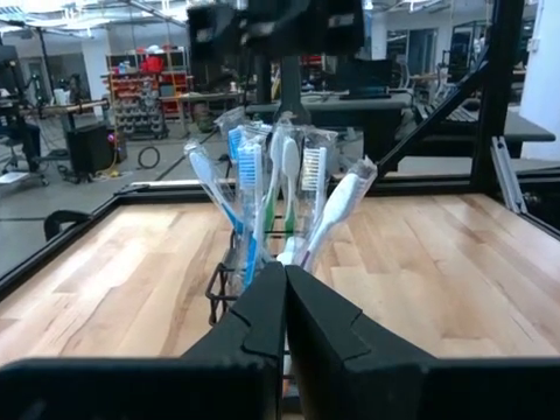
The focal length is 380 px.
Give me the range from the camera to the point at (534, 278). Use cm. 46.5
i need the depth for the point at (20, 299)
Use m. 0.452
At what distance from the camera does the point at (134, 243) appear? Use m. 0.591
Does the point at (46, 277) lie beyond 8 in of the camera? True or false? true
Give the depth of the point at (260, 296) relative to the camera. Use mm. 81
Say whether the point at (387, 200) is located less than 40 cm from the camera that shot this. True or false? false
